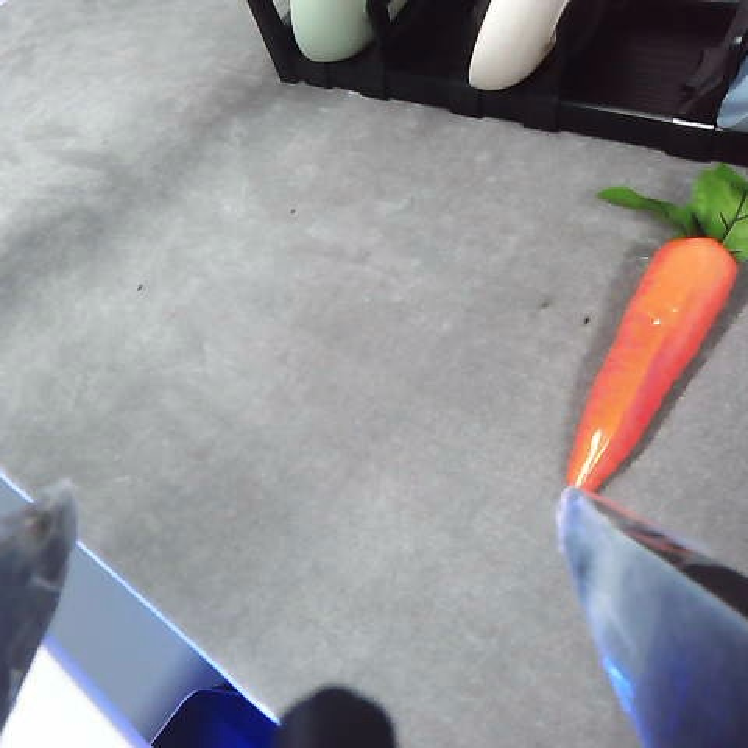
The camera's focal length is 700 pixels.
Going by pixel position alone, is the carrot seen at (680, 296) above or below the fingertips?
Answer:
above
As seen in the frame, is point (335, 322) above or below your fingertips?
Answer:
above
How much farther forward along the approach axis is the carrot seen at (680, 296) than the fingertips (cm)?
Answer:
20.4 centimeters
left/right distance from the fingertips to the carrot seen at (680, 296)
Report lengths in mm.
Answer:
right by 167 millimeters
